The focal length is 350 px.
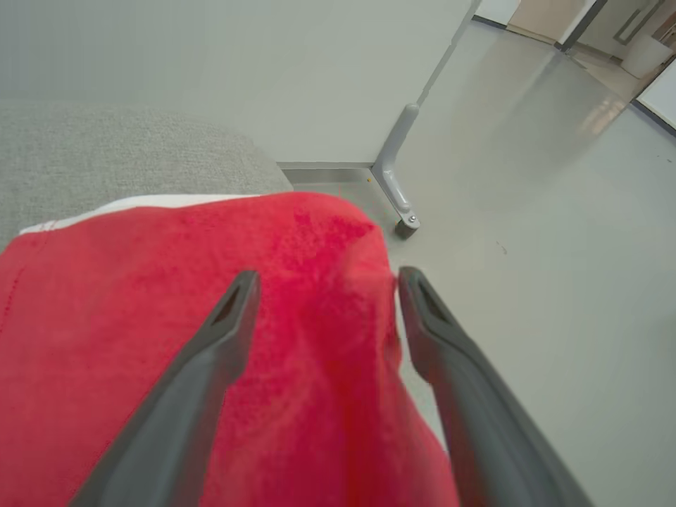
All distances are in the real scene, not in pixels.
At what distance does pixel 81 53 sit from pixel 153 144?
0.34 m

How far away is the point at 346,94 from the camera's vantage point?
0.68 metres

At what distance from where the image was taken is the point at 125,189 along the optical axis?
0.656 ft

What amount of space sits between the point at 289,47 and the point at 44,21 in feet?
1.08

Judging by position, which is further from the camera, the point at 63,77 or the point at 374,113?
the point at 374,113

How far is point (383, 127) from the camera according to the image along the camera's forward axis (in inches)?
31.37

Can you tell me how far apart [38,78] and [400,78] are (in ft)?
1.99

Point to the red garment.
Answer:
[112, 338]

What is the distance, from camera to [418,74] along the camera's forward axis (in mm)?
722

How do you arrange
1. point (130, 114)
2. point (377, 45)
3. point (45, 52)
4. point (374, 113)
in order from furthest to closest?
point (374, 113)
point (377, 45)
point (45, 52)
point (130, 114)

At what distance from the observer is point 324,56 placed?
595 mm

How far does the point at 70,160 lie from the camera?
197mm

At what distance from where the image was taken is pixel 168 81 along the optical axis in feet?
1.66

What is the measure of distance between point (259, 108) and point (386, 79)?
264 millimetres

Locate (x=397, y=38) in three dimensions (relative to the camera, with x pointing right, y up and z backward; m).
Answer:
(0.107, 0.388, -0.629)

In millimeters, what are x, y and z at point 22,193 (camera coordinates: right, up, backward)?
(-169, 32, -171)

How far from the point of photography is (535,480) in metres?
0.06

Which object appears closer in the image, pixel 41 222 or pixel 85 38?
pixel 41 222
